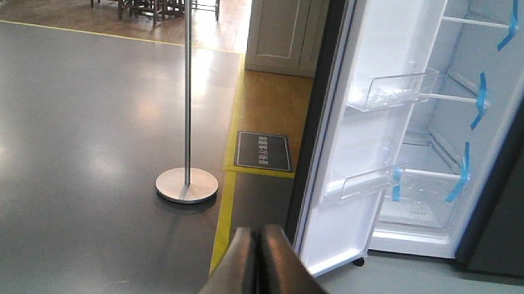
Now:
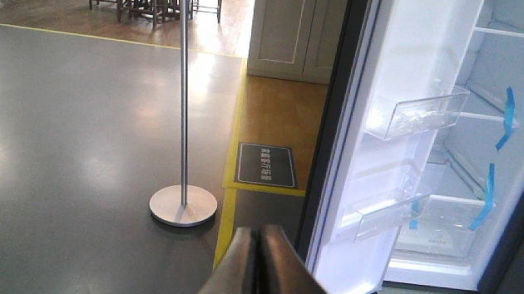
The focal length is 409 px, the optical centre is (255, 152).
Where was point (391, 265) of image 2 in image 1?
[376, 234]
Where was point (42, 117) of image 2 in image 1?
[51, 107]
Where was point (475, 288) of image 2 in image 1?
[453, 256]
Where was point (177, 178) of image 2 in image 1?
[181, 162]
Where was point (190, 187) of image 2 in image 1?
[192, 169]
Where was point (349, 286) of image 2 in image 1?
[336, 251]
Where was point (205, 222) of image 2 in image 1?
[207, 199]
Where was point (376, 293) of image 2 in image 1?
[362, 259]
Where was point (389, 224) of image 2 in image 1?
[371, 192]
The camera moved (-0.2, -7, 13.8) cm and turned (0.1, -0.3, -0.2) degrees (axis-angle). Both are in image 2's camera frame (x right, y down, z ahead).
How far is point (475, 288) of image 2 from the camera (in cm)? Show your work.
In image 1: (453, 256)
Lens distortion: small
With the camera's turn undone = (453, 256) rotated by (-0.1, 0.3, 0.2) degrees = (455, 258)
Shift in y = 258 − 288 = -30 px
Pixels from centre = 258 − 152 = 106 px
Depth = (focal length × move down − pixels from centre × move ahead) ÷ shift = (409 × (-7) − 106 × 13.8) ÷ (-30) = (-2863 − 1462.8) ÷ (-30) = -4325.8 ÷ (-30) = 144.2 cm
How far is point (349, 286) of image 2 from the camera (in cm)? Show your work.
In image 1: (336, 251)
Lens distortion: small
With the camera's turn undone = (336, 251) rotated by (-0.1, 0.3, 0.2) degrees = (338, 252)
Shift in y = 252 − 286 = -34 px
Pixels from centre = 252 − 152 = 100 px
Depth = (focal length × move down − pixels from centre × move ahead) ÷ shift = (409 × (-7) − 100 × 13.8) ÷ (-34) = (-2863 − 1380) ÷ (-34) = -4243 ÷ (-34) = 124.8 cm
